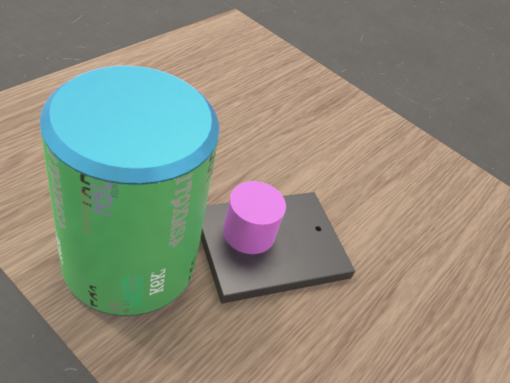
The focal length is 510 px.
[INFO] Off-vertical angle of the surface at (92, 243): 0°
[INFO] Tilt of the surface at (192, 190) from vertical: 0°
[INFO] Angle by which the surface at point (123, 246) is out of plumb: 0°
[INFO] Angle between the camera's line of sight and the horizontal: 46°
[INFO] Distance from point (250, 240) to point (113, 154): 5 inches
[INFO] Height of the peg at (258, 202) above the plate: 1 inch
